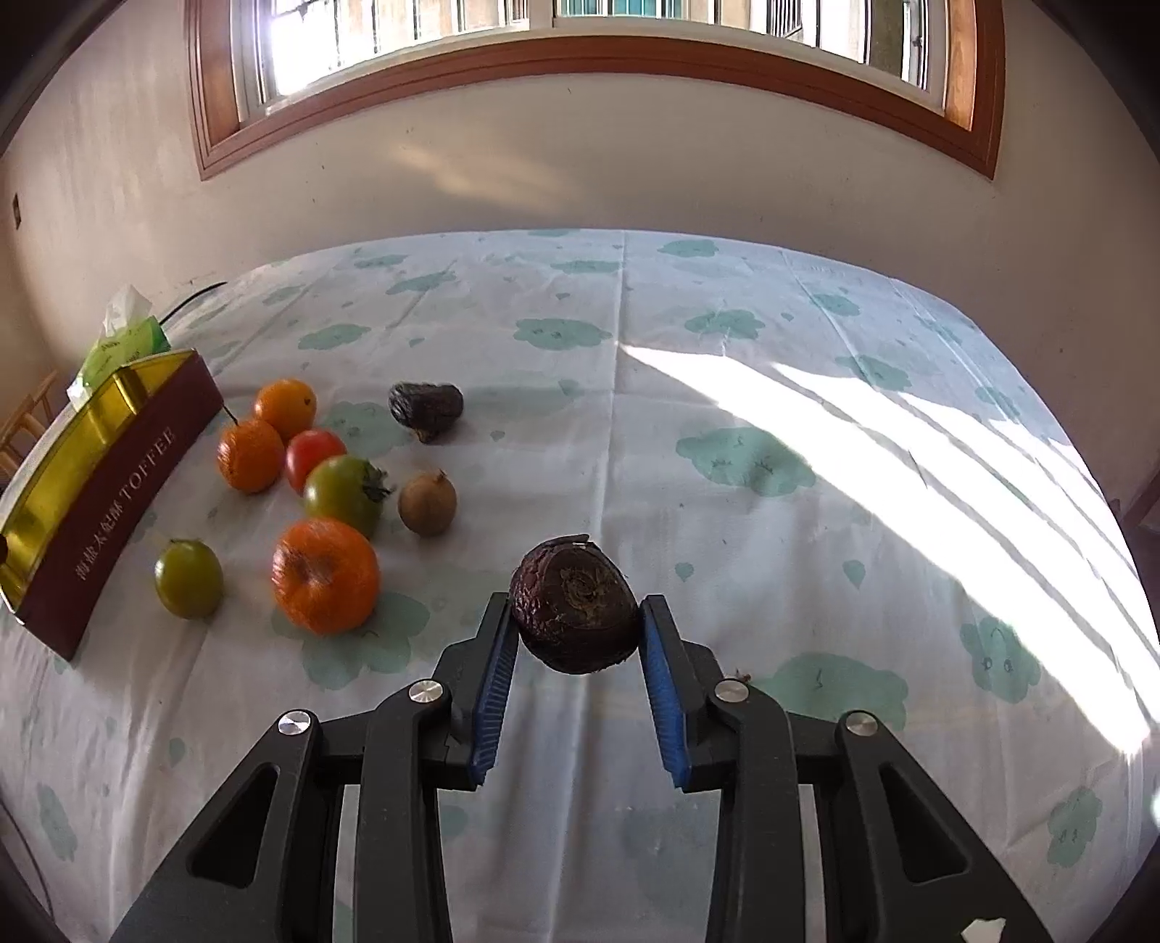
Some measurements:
I'm about to grab the dark wrinkled fruit at column 573, row 607. How wide is it? About 3.0 centimetres, judging by the image.
Which one's further back, the red tomato at column 312, row 447 or the dark wrinkled fruit at column 573, row 607? The red tomato is farther.
